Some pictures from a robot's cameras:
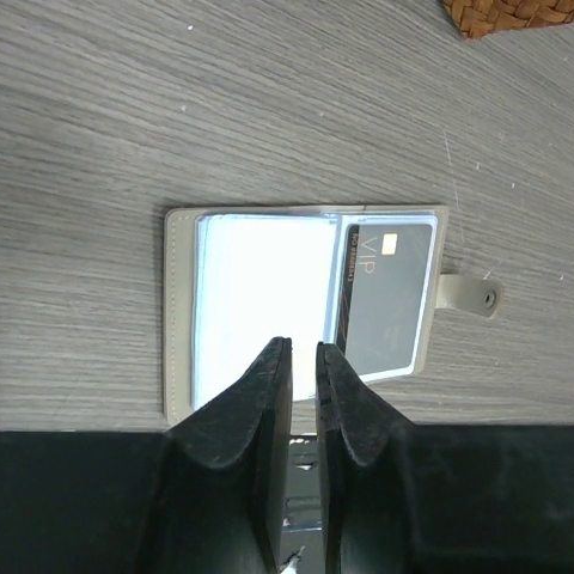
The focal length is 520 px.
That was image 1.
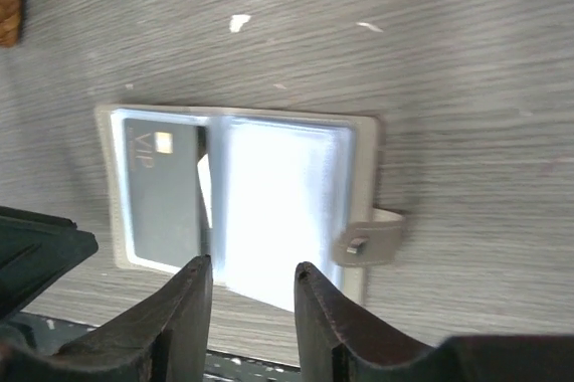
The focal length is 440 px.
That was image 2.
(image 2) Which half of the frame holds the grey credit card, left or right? Left
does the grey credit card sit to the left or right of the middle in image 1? Right
